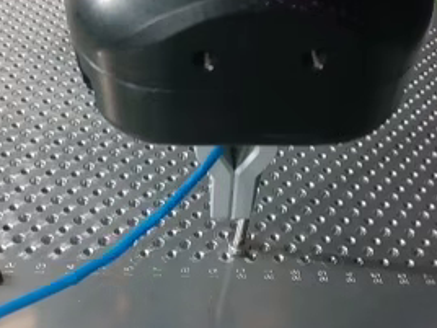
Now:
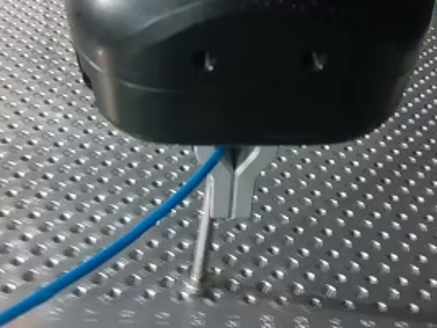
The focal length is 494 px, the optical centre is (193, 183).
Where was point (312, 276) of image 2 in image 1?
[328, 239]
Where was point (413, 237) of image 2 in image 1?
[409, 206]
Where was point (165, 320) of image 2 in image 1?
[215, 275]
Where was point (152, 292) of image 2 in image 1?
[202, 253]
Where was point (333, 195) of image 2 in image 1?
[342, 171]
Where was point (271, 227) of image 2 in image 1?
[292, 199]
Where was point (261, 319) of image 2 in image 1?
[291, 273]
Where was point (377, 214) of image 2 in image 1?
[379, 187]
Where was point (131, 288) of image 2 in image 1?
[184, 249]
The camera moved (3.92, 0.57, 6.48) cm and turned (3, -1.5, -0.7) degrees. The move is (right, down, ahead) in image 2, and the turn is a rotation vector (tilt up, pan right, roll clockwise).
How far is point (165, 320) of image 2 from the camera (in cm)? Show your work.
Same point in image 1: (215, 275)
Lens distortion: small
With the camera's turn undone = (215, 275) rotated by (-3, 1.5, 0.7) degrees = (227, 303)
Disparity in x = 227 - 165 = 62 px
Pixels from centre = 227 - 193 = 34 px
Depth = (focal length × move right - pixels from centre × move ahead) / disparity = (494 × 3.92 - 34 × 6.48) / 62 = (1936.48 - 220.32) / 62 = 1716.16 / 62 = 27.7 cm
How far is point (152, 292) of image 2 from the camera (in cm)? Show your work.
Same point in image 1: (202, 253)
Lens distortion: small
With the camera's turn undone = (202, 253) rotated by (-3, 1.5, 0.7) degrees = (214, 280)
Disparity in x = 214 - 152 = 62 px
Pixels from centre = 214 - 193 = 21 px
Depth = (focal length × move right - pixels from centre × move ahead) / disparity = (494 × 3.92 - 21 × 6.48) / 62 = (1936.48 - 136.08) / 62 = 1800.4 / 62 = 29.0 cm
